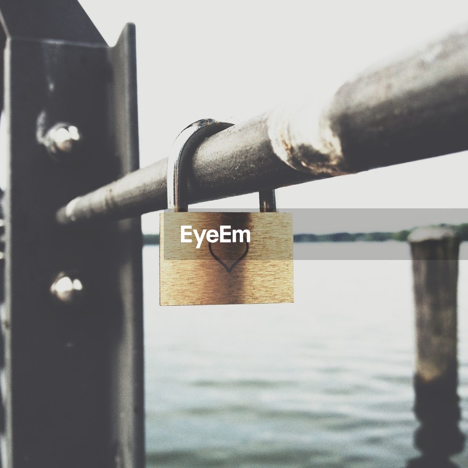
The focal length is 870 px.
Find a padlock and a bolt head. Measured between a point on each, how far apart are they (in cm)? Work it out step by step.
Padlock: at (221, 241), depth ≈ 30.4 cm
Bolt head: at (63, 140), depth ≈ 39.7 cm
Difference in the image plane ≈ 8.6 cm
Depth difference = 39.7 - 30.4 = 9.3 cm
Straight-line distance = √(difference in the image plane² + depth difference²) = √(8.6² + 9.3²) = 12.7 cm
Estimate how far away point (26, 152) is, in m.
0.403
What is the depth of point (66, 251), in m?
0.406
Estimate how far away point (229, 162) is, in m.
0.246
